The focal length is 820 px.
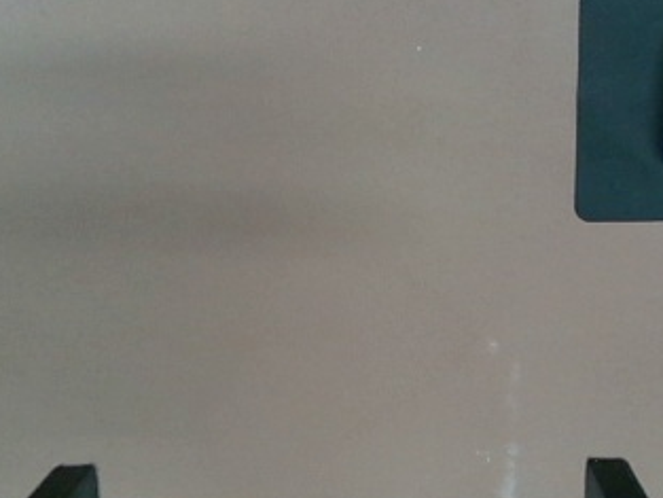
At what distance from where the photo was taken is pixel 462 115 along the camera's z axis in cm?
53.3

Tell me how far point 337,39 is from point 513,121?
0.13 meters

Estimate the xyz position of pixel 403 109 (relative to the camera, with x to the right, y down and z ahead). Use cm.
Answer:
(4.8, -9.3, 53.7)

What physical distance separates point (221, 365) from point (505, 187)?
246 mm

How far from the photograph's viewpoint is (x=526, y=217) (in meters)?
0.55

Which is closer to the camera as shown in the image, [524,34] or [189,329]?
[524,34]

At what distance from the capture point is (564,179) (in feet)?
1.77

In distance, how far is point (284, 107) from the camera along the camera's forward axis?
547 mm

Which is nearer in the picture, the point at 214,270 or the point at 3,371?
the point at 214,270

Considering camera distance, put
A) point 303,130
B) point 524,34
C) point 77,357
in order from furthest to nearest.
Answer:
point 77,357 → point 303,130 → point 524,34

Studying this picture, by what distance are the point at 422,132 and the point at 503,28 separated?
8.6 centimetres

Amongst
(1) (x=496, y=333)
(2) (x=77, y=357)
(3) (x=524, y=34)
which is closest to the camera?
(3) (x=524, y=34)

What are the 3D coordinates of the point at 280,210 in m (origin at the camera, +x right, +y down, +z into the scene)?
(-0.034, -0.027, 0.574)

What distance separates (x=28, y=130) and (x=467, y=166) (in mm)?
302

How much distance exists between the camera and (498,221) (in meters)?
0.56

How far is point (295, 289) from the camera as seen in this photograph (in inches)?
23.38

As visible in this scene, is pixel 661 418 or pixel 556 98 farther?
pixel 661 418

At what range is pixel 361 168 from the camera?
1.822ft

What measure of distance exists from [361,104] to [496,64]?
93 millimetres

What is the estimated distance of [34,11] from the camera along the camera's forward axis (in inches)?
21.49

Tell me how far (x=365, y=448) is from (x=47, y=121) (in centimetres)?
32.9

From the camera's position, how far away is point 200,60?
543 mm

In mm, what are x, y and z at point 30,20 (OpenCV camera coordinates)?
(-199, -152, 548)
